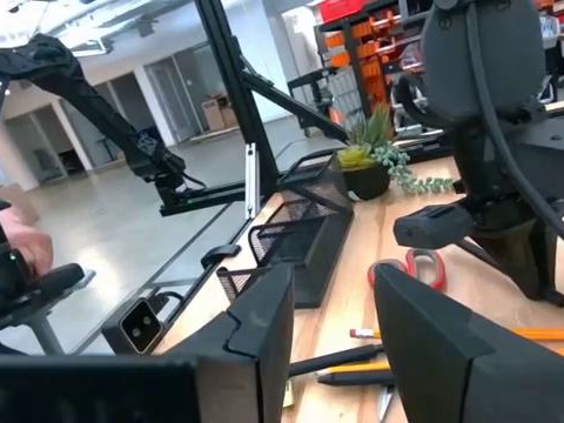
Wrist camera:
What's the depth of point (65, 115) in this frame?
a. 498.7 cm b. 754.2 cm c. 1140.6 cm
a. 498.7 cm
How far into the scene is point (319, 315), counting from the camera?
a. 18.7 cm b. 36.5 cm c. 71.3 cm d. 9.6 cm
b. 36.5 cm
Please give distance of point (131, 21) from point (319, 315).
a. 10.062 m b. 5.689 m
b. 5.689 m
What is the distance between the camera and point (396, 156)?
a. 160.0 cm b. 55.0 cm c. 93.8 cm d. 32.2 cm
b. 55.0 cm
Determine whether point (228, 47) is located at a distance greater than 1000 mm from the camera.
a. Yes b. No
b. No
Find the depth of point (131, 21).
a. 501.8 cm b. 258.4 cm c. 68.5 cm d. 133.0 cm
a. 501.8 cm
